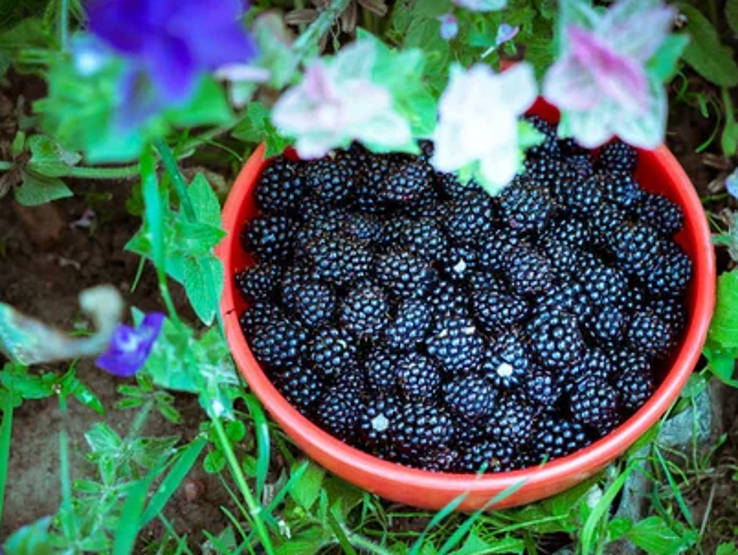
is the pile of blackberries nearer to camera compared to the blue flower at [131, 346]
Reply YES or NO.
Answer:
NO
Does the red plastic bowl sit beyond the 60 in mark from the camera? Reply YES or NO.
Answer:
NO
Compute the norm of the vector from the spot at pixel [55, 215] to the red plastic bowl at [478, 484].
Answer:
About 13.7 in
How far away from the viewer does the spot at pixel [544, 182] sit?
Answer:
About 35.1 in
